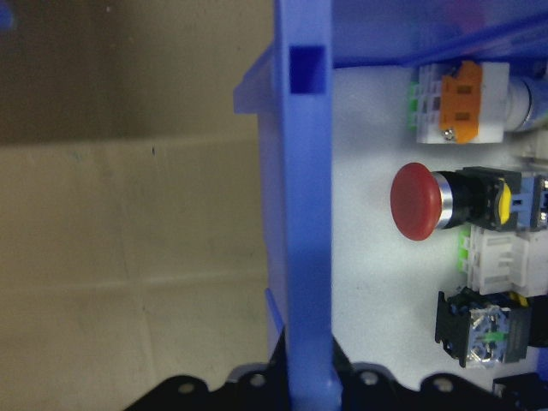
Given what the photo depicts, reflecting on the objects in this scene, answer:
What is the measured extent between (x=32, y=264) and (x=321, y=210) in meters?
0.322

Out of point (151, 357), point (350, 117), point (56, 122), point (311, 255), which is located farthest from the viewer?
point (151, 357)

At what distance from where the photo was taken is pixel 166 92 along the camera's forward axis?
0.980 ft

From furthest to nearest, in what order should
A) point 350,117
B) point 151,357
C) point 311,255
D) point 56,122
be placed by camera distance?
point 151,357 → point 56,122 → point 350,117 → point 311,255

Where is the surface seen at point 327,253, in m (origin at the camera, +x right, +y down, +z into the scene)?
(0.012, 0.012, 0.096)

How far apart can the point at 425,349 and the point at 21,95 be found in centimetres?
35.5

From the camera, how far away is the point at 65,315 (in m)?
0.342

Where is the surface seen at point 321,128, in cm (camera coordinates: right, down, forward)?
(1.0, -1.7, 8.8)

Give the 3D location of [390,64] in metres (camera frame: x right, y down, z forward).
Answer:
(0.070, -0.086, 0.243)

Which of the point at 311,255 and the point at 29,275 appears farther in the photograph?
the point at 29,275

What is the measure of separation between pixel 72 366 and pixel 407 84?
0.363m

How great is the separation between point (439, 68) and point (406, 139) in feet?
0.152

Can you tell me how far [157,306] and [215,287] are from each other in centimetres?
5.3

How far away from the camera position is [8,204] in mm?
315

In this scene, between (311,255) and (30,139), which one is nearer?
(311,255)

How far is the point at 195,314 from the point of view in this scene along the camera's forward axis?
0.348 m

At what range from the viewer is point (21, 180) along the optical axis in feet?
1.020

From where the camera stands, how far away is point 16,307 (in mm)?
339

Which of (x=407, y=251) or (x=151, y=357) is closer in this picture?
(x=407, y=251)

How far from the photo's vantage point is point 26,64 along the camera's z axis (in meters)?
0.289

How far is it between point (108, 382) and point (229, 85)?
0.286 metres

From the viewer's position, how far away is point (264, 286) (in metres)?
0.346

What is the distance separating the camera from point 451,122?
0.230 m
